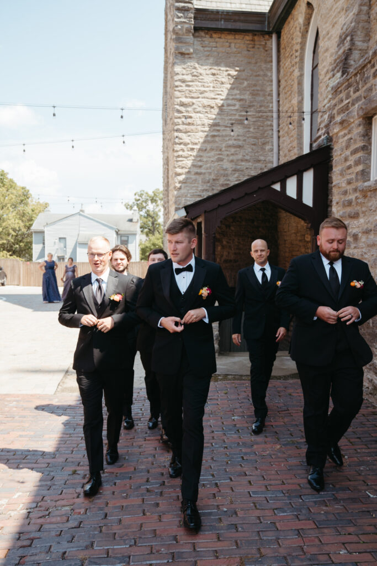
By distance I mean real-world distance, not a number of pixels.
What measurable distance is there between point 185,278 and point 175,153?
412 inches

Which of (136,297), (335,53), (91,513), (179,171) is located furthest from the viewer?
(179,171)

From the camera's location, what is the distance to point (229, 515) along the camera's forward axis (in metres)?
3.46

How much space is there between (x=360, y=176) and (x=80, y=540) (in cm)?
574

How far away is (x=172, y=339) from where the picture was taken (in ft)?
11.8

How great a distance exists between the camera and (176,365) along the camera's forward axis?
354cm

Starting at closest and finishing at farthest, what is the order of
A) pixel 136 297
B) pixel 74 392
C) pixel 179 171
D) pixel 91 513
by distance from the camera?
pixel 91 513
pixel 136 297
pixel 74 392
pixel 179 171

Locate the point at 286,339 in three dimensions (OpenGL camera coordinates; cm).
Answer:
(232, -135, -1086)

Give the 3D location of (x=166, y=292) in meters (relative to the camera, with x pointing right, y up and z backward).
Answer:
(-0.17, -0.07, -3.61)

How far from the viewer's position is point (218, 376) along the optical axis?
25.6ft

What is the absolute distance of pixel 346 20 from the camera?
313 inches

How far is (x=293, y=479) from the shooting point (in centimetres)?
405

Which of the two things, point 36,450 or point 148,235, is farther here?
point 148,235

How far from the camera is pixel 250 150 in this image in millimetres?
13836

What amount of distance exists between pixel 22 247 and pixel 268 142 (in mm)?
46817

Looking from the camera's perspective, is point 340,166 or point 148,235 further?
point 148,235

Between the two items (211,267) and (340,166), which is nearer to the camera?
(211,267)

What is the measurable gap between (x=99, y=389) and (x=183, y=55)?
12078mm

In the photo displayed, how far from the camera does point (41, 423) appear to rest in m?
5.60

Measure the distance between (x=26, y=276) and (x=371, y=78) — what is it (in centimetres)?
3477

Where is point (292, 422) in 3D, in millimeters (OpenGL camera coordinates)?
(1250, -1679, -5500)

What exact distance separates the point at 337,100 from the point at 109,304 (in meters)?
5.33

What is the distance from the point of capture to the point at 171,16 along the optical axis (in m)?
14.3
